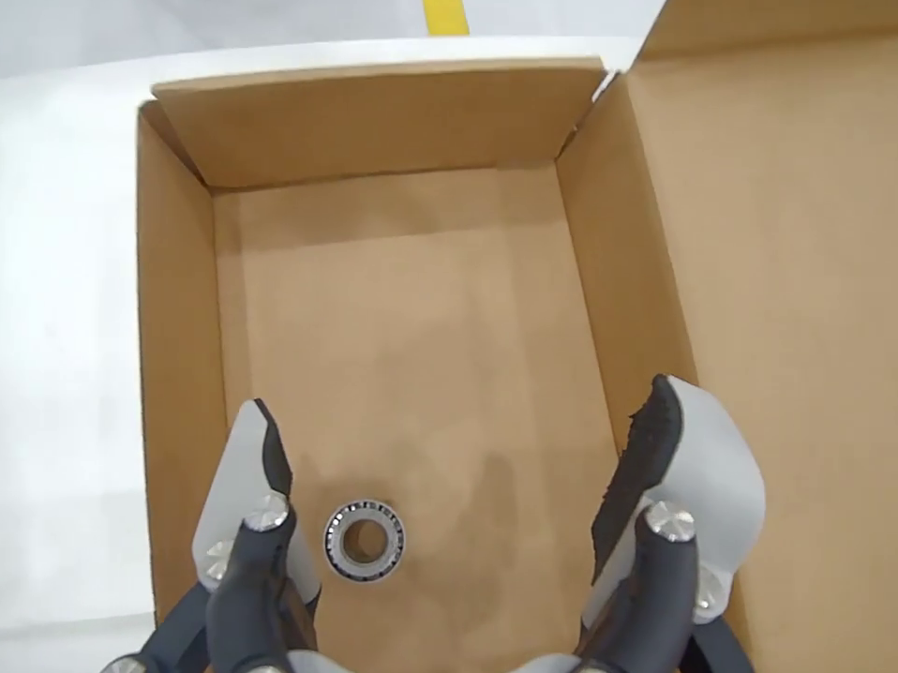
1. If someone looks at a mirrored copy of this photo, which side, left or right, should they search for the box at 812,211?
left
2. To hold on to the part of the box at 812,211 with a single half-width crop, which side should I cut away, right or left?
left
